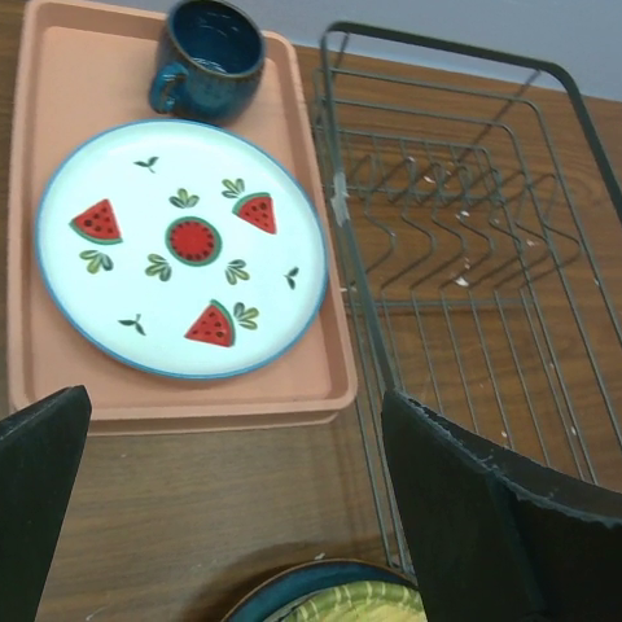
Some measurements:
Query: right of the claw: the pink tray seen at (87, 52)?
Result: No
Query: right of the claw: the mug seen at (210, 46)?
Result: No
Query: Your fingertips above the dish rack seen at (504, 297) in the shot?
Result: No.
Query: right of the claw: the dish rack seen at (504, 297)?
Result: Yes
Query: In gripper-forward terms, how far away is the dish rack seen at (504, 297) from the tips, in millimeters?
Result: 255 millimeters along the approach axis.
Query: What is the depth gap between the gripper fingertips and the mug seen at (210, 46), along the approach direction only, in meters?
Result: Approximately 0.360 meters.
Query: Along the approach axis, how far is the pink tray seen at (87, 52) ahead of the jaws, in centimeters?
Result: The pink tray seen at (87, 52): 35.4 centimeters.
